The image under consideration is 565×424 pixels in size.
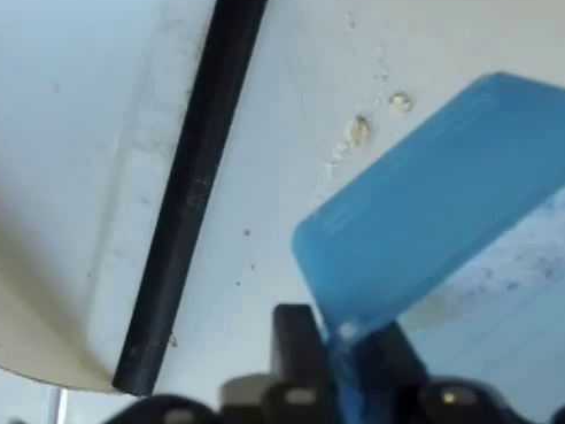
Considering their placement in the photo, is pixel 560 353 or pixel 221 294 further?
pixel 221 294

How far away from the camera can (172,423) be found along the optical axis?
11.5 centimetres

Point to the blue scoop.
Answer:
(444, 198)

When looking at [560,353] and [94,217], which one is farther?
[94,217]

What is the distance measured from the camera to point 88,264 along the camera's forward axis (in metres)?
0.37

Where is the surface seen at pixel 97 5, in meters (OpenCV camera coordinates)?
(-0.079, -0.087, 0.356)

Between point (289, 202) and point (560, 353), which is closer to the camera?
point (560, 353)

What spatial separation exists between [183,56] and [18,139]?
0.10 meters

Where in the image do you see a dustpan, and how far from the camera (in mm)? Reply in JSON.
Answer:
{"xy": [9, 84], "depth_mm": 385}

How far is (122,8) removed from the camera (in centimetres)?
35.0

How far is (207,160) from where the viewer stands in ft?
1.12

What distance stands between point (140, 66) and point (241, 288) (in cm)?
10.1

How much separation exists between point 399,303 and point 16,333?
10.35 inches

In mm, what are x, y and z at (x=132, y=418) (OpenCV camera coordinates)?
(-21, 30, 118)

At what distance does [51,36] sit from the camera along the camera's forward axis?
1.216ft

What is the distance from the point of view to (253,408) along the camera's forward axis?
0.13m

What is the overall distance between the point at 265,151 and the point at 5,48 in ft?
0.47

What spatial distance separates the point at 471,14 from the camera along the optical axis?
0.29 meters

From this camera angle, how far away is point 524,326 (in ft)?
0.58
